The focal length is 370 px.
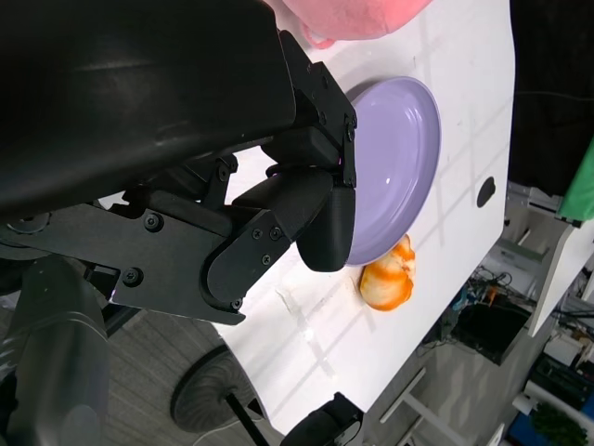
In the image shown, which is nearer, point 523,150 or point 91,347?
point 91,347

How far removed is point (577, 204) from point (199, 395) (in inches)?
52.75

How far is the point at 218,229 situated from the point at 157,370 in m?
1.283

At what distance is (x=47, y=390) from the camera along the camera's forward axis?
1.185 ft

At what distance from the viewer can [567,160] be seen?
87.0 cm

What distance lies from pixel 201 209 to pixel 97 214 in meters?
0.026

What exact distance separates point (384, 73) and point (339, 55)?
72mm

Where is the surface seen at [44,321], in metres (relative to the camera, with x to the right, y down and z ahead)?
(-0.307, 0.117, 0.433)

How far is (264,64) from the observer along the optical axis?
7.9cm

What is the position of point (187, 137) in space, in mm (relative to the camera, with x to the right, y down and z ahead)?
(-21, -15, 66)

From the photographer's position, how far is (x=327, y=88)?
126 millimetres

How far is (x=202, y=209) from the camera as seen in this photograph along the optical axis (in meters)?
0.097

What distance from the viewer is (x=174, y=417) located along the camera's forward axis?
1.304 m

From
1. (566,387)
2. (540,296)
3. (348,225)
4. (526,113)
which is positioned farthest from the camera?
(566,387)

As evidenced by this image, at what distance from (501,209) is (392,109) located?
52.1 cm

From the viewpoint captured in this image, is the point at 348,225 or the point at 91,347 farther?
the point at 91,347

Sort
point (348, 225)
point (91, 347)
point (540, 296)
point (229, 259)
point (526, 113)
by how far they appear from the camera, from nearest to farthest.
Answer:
point (229, 259), point (348, 225), point (91, 347), point (526, 113), point (540, 296)

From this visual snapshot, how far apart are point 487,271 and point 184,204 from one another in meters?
2.979

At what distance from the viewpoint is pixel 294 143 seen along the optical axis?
0.123 metres

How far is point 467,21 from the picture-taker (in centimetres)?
43.5

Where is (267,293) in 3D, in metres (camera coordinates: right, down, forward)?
(-0.035, 0.072, 0.376)

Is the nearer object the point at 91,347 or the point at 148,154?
the point at 148,154

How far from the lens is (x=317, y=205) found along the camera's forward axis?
129 millimetres
